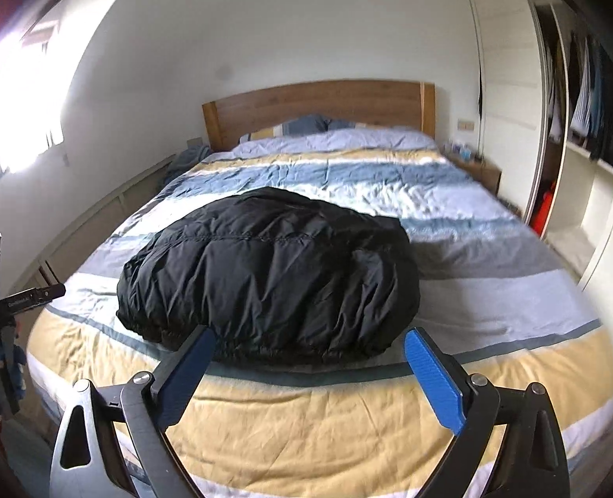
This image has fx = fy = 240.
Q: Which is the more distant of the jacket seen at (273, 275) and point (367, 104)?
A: point (367, 104)
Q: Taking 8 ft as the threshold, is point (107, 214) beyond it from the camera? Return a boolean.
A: False
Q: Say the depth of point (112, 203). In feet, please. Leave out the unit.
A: 4.3
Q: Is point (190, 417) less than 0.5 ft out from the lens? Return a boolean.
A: False
